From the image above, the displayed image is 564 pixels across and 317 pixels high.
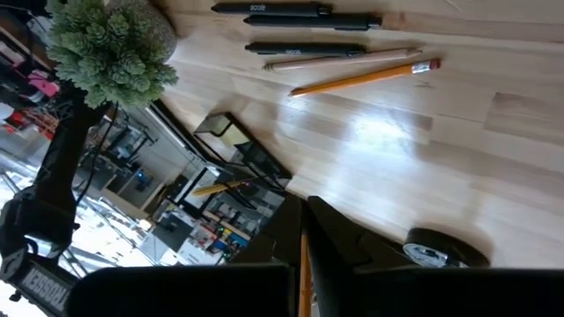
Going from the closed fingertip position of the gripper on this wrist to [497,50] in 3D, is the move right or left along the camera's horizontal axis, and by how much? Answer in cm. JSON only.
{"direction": "right", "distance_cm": 12.2}

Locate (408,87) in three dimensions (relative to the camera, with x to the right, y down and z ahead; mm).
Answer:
(105, -62, 240)

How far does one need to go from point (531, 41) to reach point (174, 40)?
0.378 metres

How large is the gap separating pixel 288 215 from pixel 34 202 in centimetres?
50.6

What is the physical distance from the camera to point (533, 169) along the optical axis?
0.237 meters

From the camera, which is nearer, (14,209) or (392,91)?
(392,91)

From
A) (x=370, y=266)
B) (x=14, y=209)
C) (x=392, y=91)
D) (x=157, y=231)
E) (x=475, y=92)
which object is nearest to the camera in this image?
(x=370, y=266)

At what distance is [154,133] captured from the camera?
5.209 meters

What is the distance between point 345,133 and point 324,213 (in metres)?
0.289

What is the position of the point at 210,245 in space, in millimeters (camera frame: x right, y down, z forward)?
(-1108, 1268, 4278)

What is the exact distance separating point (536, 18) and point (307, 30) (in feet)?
0.526

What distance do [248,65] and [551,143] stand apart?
0.304 meters

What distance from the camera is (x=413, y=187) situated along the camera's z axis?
1.231 feet

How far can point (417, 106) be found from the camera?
254 millimetres

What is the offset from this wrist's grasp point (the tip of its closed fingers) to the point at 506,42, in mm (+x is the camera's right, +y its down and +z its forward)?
(123, -90, 59)

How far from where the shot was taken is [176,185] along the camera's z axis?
5080mm

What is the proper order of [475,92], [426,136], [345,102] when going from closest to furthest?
[475,92]
[426,136]
[345,102]

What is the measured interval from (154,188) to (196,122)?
4872 millimetres

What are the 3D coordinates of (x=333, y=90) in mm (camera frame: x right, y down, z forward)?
(53, -76, 305)

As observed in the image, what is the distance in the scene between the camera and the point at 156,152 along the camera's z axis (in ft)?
17.310

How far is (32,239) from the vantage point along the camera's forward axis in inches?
15.98

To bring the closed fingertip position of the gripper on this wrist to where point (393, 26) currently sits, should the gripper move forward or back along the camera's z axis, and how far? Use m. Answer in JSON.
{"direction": "forward", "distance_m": 0.095}

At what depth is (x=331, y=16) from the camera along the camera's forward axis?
22.5 cm

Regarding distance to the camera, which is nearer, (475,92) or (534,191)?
(475,92)

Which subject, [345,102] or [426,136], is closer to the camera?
[426,136]

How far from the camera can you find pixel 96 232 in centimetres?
470.7

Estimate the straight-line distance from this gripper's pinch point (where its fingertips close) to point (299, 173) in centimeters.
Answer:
47.9
